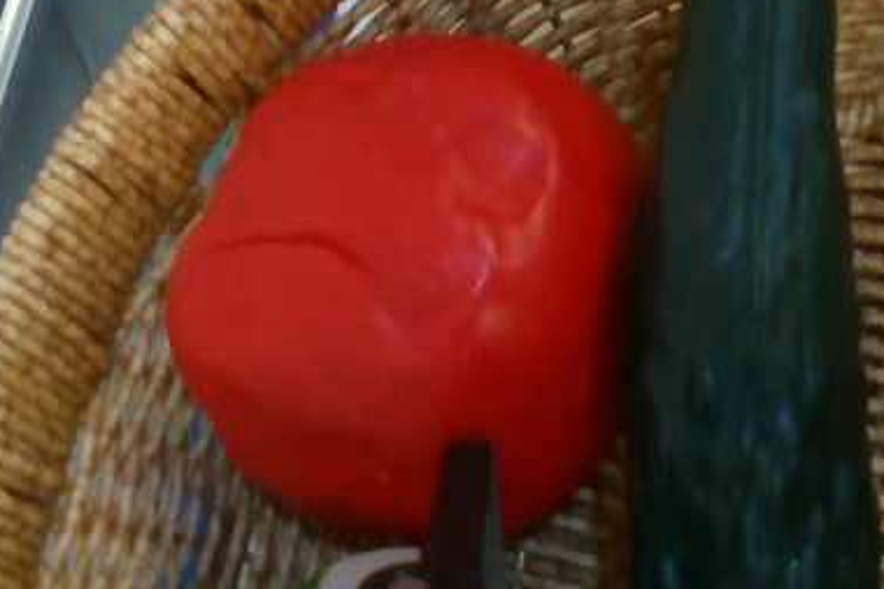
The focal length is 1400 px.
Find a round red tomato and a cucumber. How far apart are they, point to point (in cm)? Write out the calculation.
Round red tomato: at (398, 268), depth ~ 19.2 cm
Cucumber: at (752, 490), depth ~ 18.4 cm
Gap across the image ~ 5.5 cm
Depth gap = 19.2 - 18.4 = 0.8 cm
Straight-line distance = sqrt(gap across the image**2 + depth gap**2) = sqrt(5.5**2 + 0.8**2) = 5.6 cm
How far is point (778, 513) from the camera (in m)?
0.184
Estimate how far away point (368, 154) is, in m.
0.199
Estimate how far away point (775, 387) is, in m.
0.186
